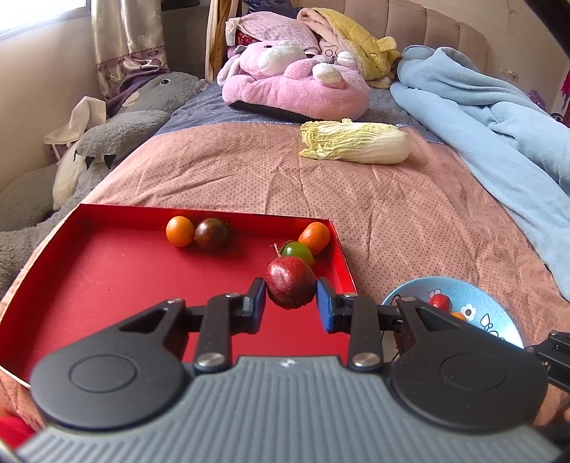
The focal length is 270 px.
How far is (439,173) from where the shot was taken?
46.3 cm

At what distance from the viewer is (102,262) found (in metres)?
0.248

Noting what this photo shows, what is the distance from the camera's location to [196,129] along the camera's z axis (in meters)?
0.509

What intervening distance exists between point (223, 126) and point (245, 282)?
37.0 centimetres

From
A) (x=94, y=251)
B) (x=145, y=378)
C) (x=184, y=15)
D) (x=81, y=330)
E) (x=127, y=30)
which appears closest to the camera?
(x=145, y=378)

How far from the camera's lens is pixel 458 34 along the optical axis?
1.363 m

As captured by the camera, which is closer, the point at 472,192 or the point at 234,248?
the point at 234,248

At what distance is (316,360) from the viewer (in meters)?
0.060

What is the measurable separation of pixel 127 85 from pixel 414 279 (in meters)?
1.408

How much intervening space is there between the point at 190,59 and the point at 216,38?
64.5 cm

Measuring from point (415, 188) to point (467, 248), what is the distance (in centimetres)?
13.7

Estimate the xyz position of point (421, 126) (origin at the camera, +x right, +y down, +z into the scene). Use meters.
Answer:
(0.409, -0.288, 0.715)

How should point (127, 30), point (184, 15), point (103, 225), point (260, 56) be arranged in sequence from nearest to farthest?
point (103, 225), point (260, 56), point (127, 30), point (184, 15)

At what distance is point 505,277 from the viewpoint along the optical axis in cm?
28.0

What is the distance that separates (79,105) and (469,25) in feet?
8.529

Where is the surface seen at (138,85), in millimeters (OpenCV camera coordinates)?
(-732, -646, 1012)

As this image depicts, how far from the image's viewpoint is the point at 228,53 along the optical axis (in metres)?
1.043

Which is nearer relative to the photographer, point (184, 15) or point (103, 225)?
point (103, 225)

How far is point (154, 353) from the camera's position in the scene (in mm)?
58

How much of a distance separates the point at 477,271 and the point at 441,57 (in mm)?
700

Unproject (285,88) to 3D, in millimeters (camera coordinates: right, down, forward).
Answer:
(-9, -285, 533)

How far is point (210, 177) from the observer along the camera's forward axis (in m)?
0.390
